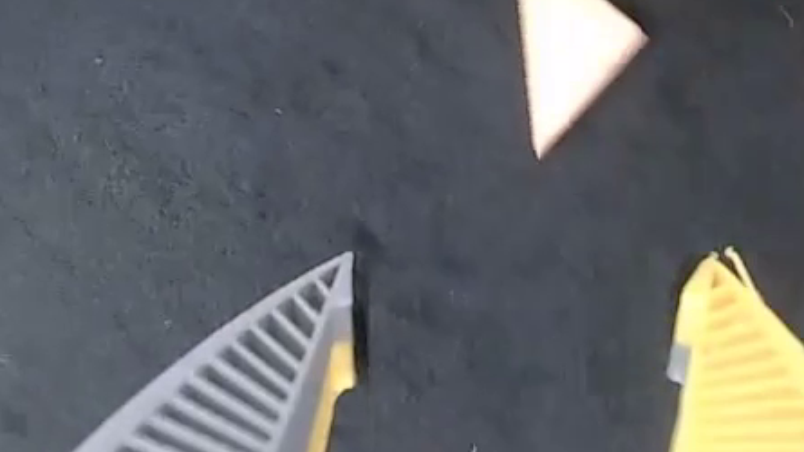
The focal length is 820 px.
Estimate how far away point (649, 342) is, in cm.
19.0
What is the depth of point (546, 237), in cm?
19.4
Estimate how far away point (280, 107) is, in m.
0.21
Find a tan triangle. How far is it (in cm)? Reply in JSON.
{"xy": [579, 42], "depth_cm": 18.3}
